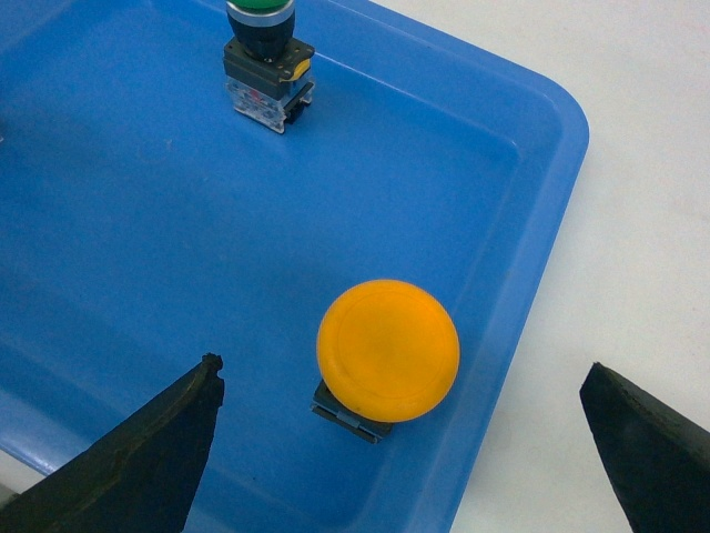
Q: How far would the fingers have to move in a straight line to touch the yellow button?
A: 0.7 inches
